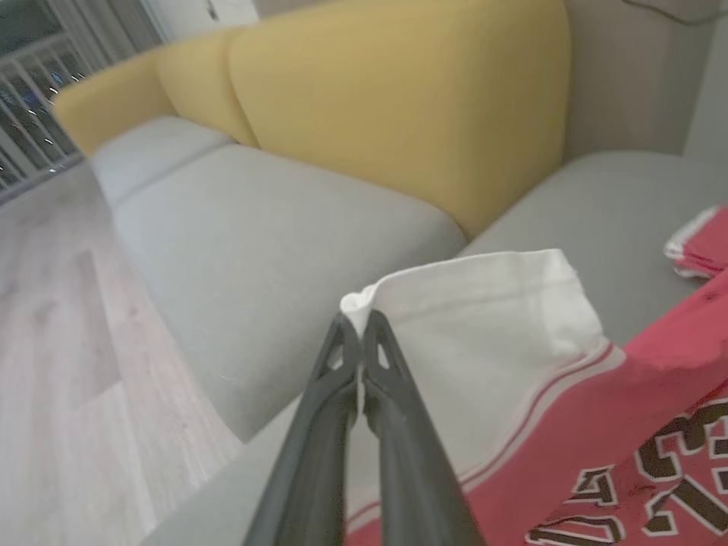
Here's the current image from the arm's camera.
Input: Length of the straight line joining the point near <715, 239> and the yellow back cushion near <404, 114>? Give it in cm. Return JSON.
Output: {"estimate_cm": 53.9}
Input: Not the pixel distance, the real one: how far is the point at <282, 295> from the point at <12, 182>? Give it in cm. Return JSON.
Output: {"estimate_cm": 355.5}
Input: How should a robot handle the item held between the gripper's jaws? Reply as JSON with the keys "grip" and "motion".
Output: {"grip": "pinch the fabric firmly enough that it does not slip", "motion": "lift and move slowly to avoid snagging or stretching it"}
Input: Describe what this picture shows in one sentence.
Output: A gripper with dark fingers pinches the white part of a red and white fabric item with lettering, over a sofa with grey seats and yellow backs beside a light wood-look floor.
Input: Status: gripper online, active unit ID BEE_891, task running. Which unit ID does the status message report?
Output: BEE_891
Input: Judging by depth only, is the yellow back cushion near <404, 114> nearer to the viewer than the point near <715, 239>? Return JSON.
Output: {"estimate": false}
